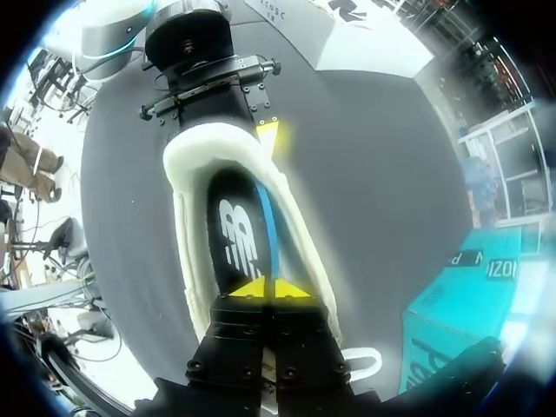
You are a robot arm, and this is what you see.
How far back from the lens is point column 135, row 95? [cm] -> Roughly 18.3 cm
Estimate the distance between the camera and point column 309, row 159. [cm] -> Roughly 19.4 cm
Of point column 253, row 333 and point column 308, row 83, which sits deeper in the scene? -> Point column 308, row 83
From this vantage point, how far off is point column 339, row 236? [cm] -> Roughly 18.8 cm
If I'm looking through this camera, how far away is point column 409, row 308? [cm] -> Roughly 18.1 cm
At what distance from the camera does point column 372, row 185 appear? [cm] -> Roughly 20.0 cm
